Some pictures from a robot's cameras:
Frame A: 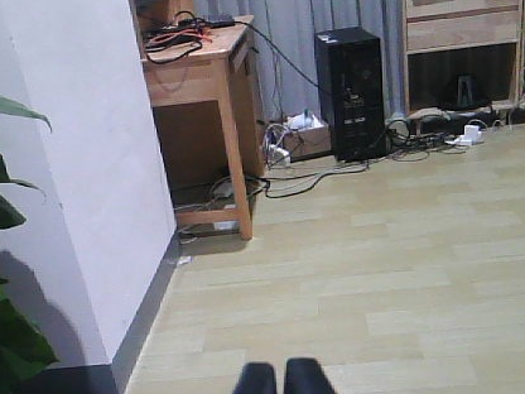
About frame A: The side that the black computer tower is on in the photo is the right.
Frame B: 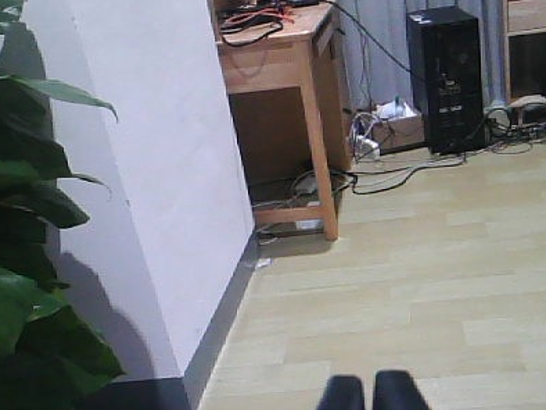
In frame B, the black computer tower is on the right.
